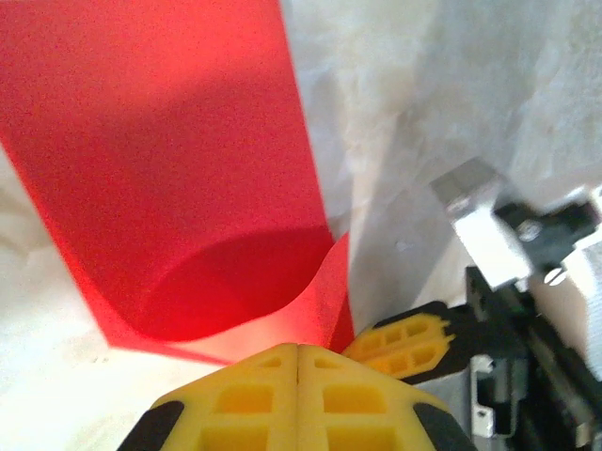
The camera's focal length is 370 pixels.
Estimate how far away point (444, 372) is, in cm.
13.9
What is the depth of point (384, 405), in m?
0.07
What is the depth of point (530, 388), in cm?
14.3
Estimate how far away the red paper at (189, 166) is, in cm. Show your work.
Real span ≈ 9.7 cm
Edge pixels: (36, 205), (305, 137)
Span in the image = √((305 - 36)² + (205 - 137)²) = 277 px
Depth = focal length × real span / span in the image = 370 × 9.7 / 277 = 13.0 cm
